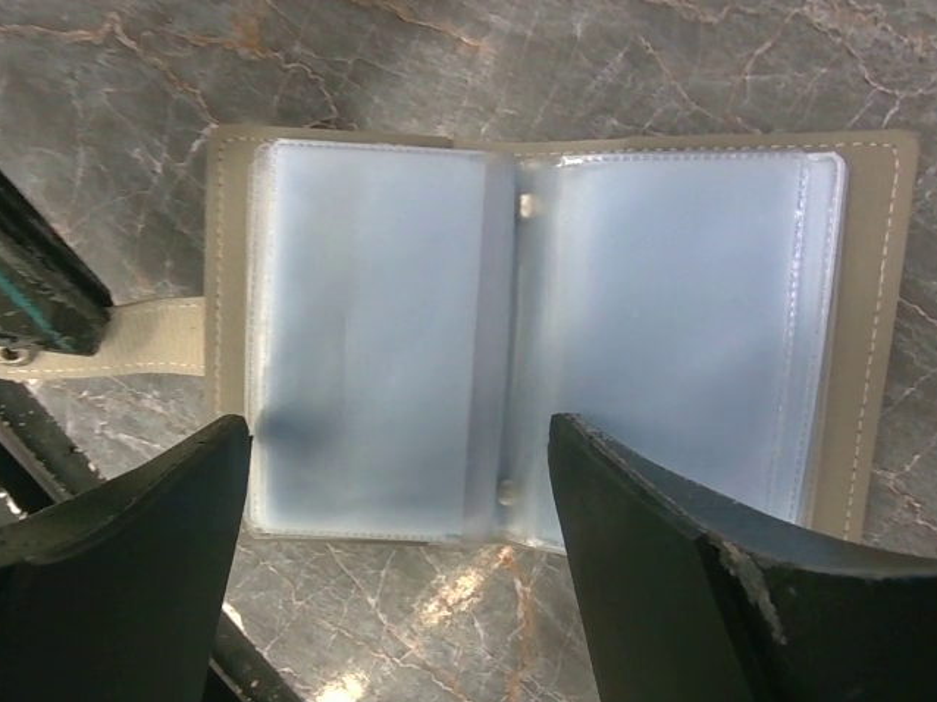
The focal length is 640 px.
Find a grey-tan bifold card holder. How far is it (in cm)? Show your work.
Location: (469, 287)
Edge pixels: (109, 336), (889, 341)
Apparent span = sqrt((889 - 109)^2 + (341 - 336)^2) = 780 px
Actual span: about 18.1 cm
Distance = focal length * actual span / apparent span = 640 * 18.1 / 780 = 14.9 cm
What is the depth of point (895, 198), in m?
0.14
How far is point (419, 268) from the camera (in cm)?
14.7
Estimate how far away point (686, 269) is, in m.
0.14
